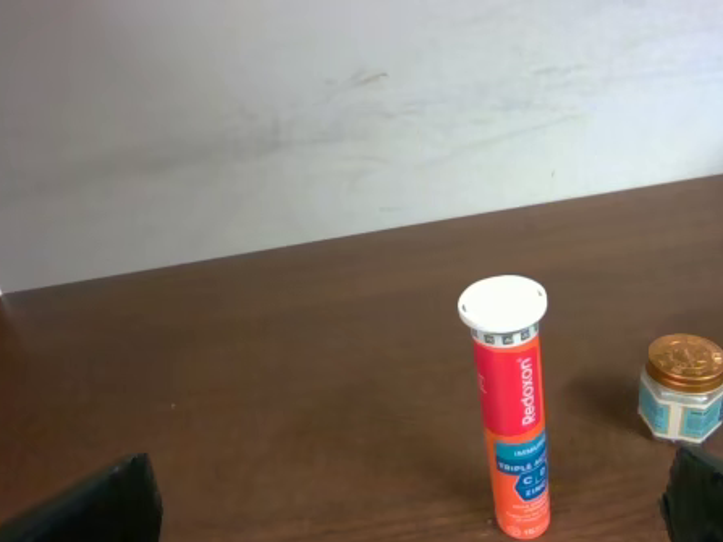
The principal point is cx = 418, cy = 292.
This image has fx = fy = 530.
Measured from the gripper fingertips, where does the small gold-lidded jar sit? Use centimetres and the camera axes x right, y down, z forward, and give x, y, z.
[13.9, 1.3, 17.7]
